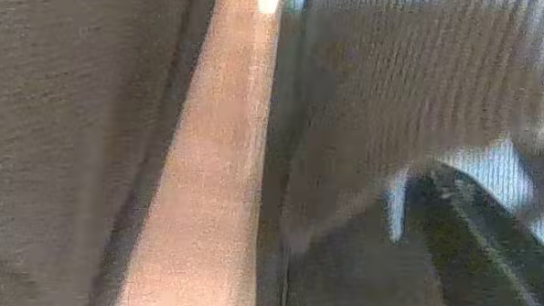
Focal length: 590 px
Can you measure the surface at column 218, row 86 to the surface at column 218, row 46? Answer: 0.8 cm
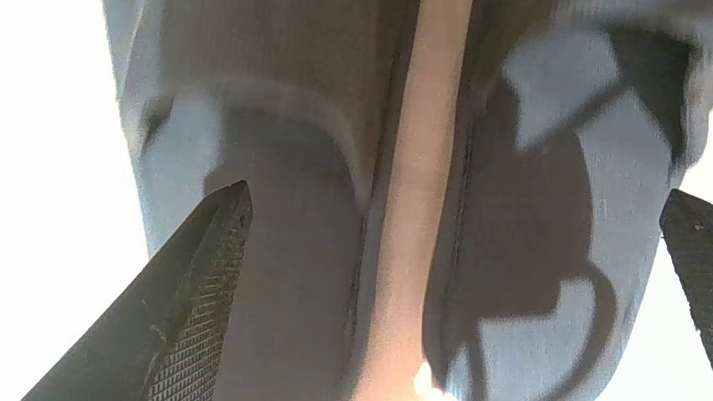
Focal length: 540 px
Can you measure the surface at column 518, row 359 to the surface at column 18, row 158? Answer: 18.6 cm
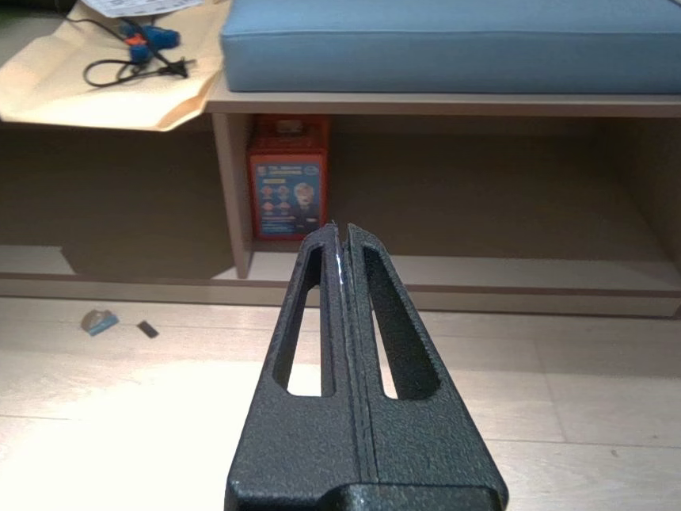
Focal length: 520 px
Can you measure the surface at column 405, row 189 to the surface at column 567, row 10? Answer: 49.3 cm
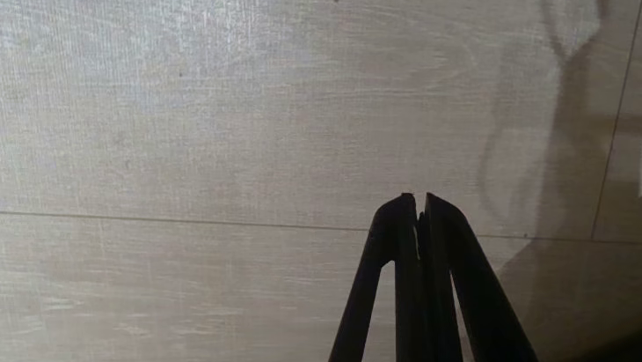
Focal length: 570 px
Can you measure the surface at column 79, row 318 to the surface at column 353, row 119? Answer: 30.8 cm
